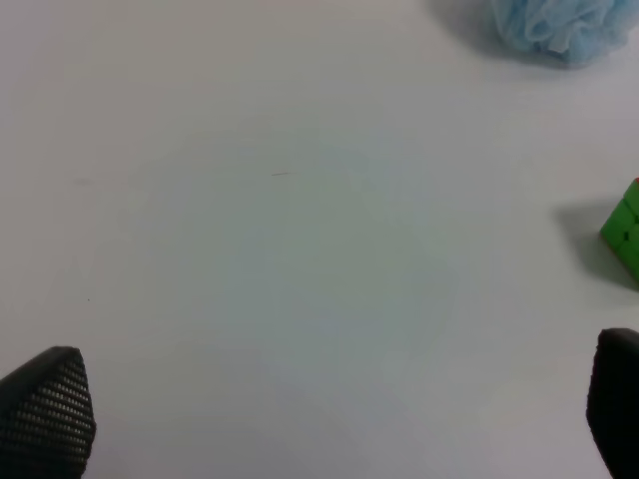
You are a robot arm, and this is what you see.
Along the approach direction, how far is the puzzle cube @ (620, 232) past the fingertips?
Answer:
283 millimetres
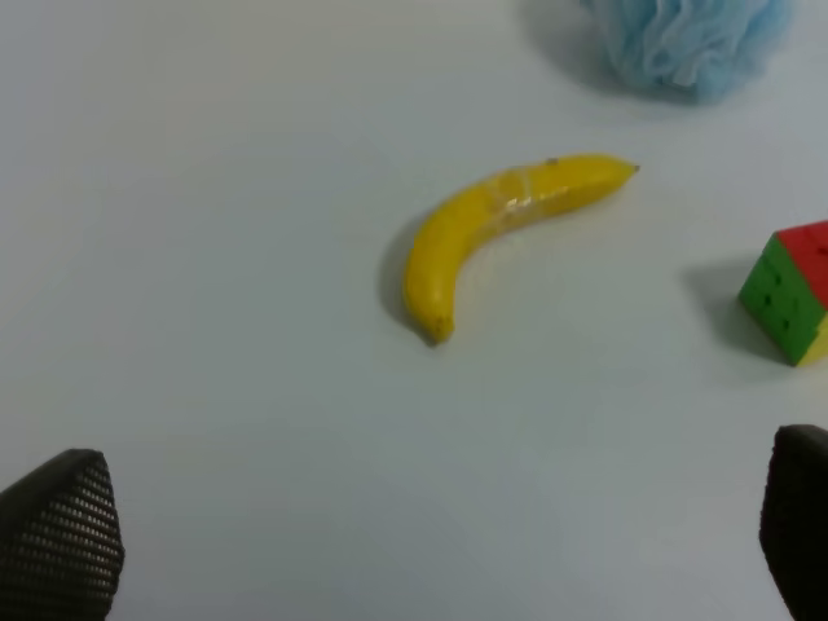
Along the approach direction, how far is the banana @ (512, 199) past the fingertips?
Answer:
373 millimetres
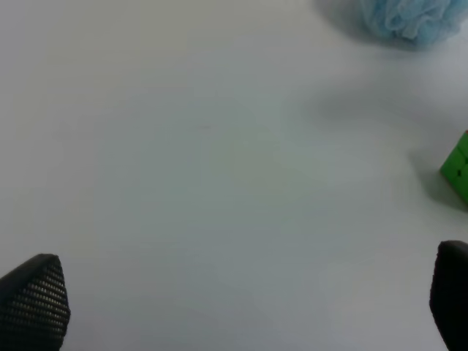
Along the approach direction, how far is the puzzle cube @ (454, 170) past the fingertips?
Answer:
284 millimetres
